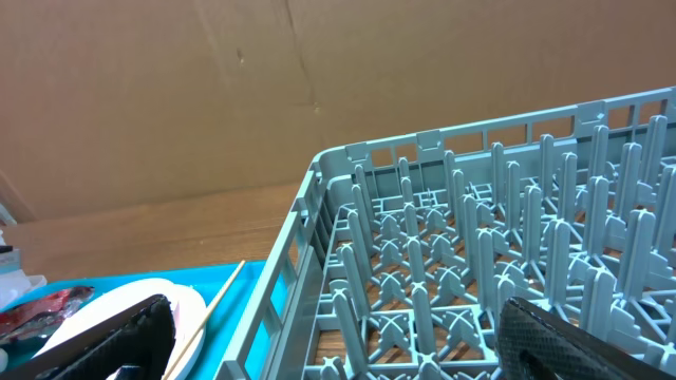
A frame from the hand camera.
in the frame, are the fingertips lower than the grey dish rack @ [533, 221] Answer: Yes.
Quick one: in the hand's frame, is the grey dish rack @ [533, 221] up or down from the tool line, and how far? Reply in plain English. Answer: The gripper's vertical error to the grey dish rack @ [533, 221], expressed in its own frame, is 8.1 centimetres down.
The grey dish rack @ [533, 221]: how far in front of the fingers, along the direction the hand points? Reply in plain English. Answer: Along the tool axis, the grey dish rack @ [533, 221] sits beyond the tool tip by 19.3 centimetres.
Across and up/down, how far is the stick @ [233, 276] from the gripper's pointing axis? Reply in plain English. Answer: To line the gripper up with the stick @ [233, 276] in its own frame, it should move 11.7 centimetres left and 18.2 centimetres down.
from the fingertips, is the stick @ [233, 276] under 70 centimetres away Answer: Yes
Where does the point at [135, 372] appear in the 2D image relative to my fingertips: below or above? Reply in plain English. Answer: The point at [135, 372] appears below the fingertips in the 2D image.
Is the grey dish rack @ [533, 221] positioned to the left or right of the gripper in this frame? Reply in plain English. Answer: In the photo, the grey dish rack @ [533, 221] is found to the right of the gripper.
